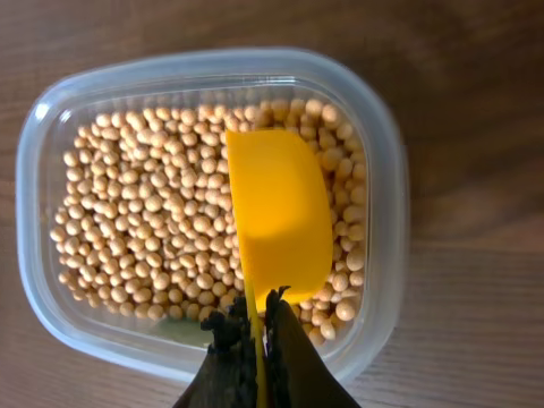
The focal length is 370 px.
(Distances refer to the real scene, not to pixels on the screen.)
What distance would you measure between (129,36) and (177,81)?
0.367ft

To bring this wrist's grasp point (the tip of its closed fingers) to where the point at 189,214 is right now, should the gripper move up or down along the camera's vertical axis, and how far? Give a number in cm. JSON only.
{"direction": "up", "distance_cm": 3.0}

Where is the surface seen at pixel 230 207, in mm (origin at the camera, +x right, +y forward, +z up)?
(-18, 155, -2)

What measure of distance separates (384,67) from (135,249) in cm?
14.3

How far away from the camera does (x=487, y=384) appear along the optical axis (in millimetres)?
168

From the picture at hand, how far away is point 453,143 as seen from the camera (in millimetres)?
167

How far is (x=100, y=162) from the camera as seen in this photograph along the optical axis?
0.165m

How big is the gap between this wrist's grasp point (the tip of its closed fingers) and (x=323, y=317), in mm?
46

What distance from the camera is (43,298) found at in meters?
0.157

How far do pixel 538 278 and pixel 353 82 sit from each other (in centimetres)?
12.2

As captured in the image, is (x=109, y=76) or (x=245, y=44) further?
(x=245, y=44)

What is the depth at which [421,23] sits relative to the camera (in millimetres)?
168

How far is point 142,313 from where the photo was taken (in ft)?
0.524

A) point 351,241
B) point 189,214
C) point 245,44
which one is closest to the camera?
point 351,241

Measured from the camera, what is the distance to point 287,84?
0.415 feet

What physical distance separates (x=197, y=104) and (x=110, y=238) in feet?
0.244

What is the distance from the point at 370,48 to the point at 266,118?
0.233 feet

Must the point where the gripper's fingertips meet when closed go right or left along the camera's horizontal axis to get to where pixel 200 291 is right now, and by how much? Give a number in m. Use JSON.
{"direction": "left", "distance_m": 0.026}

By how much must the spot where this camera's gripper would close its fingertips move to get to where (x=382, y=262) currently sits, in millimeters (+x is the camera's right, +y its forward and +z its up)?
(38, 17, 17)

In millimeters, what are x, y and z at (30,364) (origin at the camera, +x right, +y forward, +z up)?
(-185, 269, -123)

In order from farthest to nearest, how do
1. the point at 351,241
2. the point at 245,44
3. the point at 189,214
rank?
the point at 245,44, the point at 189,214, the point at 351,241

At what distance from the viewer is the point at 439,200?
170 millimetres

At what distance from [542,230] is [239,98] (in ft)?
0.446

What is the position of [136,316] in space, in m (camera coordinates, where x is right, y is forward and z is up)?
(-0.061, 0.161, -0.050)

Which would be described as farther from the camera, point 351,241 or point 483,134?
point 483,134

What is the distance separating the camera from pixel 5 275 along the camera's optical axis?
0.273 metres

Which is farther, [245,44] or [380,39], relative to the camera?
[245,44]
